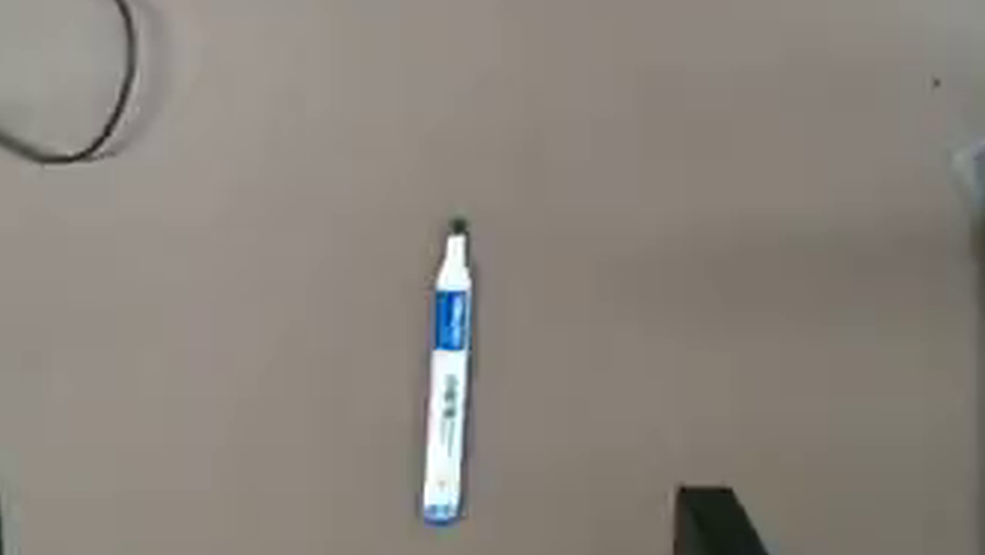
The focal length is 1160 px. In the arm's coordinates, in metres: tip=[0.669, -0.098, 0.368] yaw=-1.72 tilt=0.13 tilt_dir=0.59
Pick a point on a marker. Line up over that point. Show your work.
Marker: pixel (449, 357)
Where the gripper would land: (470, 214)
Gap right in the image ~ -0.009 m
Gap up in the image ~ -0.063 m
Image right, in the arm's axes = (cos(yaw), sin(yaw)) = (cos(-1.72), sin(-1.72)) = (-0.149, -0.989)
Image up, in the arm's axes = (-sin(yaw), cos(yaw)) = (0.989, -0.149)
Move = gap right * image right + gap up * image up = -0.009 * (-0.149, -0.989) + (-0.063) * (0.989, -0.149) = (-0.061, 0.018) m
Target = tip + move = (0.669, -0.098) + (-0.061, 0.018) = (0.608, -0.080) m
Length of the move = sqrt((-0.061)**2 + 0.018**2) = 0.064 m
Lined up to begin with (within 0.02 m)? 0.064 >= 0.02, so no
